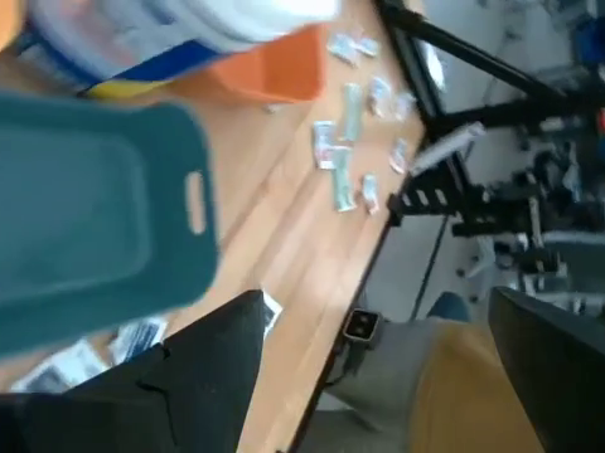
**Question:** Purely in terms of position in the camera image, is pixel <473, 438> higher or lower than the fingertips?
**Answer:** lower

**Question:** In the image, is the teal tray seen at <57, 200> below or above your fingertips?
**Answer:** above

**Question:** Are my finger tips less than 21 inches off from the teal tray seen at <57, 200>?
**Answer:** yep

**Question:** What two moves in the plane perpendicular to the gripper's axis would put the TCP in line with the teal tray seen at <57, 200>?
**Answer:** 8.1 inches left / 0.8 inches down

